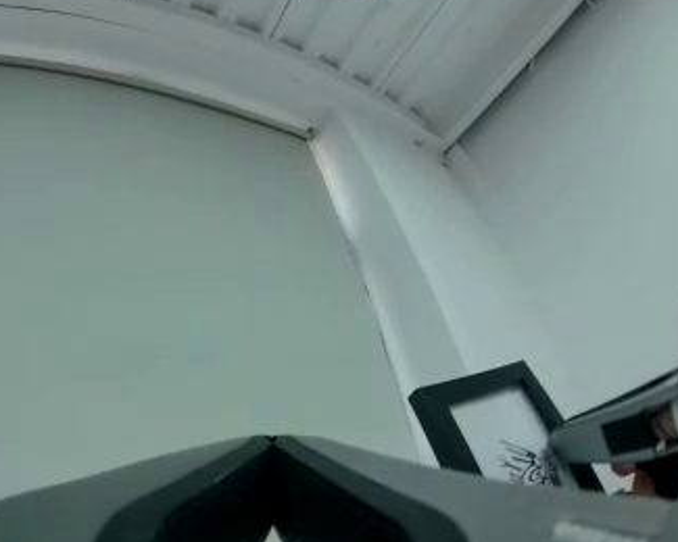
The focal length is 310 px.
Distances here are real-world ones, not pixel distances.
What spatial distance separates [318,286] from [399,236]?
0.320 meters

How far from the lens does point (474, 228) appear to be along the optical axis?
61.12 inches

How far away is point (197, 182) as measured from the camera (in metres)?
0.901

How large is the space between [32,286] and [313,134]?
1365 mm

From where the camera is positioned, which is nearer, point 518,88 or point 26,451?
point 26,451

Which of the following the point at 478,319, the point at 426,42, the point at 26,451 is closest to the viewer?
the point at 26,451

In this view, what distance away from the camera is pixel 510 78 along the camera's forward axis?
1.572 m

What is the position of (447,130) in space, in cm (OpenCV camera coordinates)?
(67.8, -83.9, 184.4)

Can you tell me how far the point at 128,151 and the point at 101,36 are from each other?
0.617 metres

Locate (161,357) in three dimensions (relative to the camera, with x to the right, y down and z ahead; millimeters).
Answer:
(-354, 180, 556)

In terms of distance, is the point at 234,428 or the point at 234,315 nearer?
the point at 234,428

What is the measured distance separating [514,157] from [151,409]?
2.062 metres

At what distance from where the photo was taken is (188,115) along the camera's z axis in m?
1.085

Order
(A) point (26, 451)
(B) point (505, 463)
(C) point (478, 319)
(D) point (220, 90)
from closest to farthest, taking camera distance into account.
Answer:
1. (B) point (505, 463)
2. (A) point (26, 451)
3. (C) point (478, 319)
4. (D) point (220, 90)

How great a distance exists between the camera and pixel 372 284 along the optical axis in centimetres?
109.6

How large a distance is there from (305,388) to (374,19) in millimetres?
1630

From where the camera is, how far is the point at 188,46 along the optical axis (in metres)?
1.030

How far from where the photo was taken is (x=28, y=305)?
42.5cm

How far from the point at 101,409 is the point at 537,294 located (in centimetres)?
182.3

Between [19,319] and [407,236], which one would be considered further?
[407,236]

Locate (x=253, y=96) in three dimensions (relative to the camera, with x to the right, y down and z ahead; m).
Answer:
(-0.362, -0.813, 1.306)

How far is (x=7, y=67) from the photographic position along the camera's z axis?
0.654 metres

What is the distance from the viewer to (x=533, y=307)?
1.470 meters
